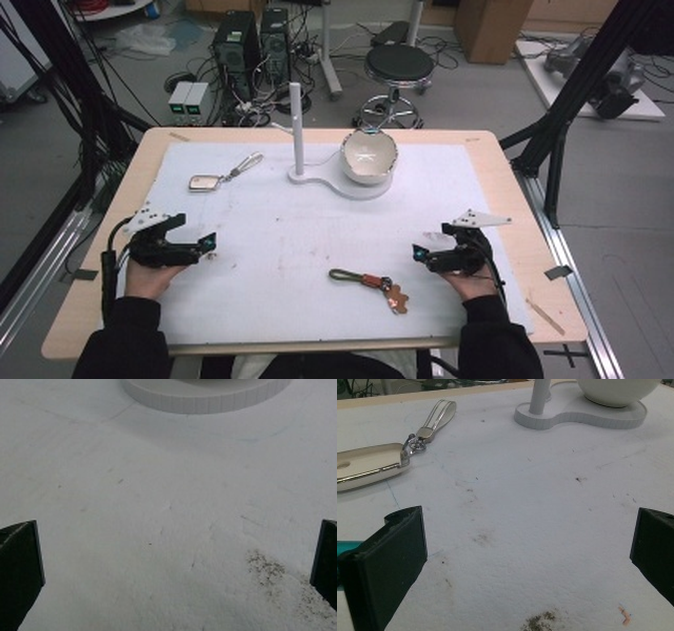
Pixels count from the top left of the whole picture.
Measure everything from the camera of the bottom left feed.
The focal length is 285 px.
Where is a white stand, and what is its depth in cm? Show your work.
Position in the image: (209, 393)
Edges: (124, 388), (284, 388)
Apparent size = 284 - 124 = 160 px
True size: about 13.9 cm
Depth = focal length * true size / apparent size = 285 * 13.9 / 160 = 24.8 cm
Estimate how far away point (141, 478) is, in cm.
19.5
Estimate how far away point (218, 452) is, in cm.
20.1
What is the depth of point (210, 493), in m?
0.179
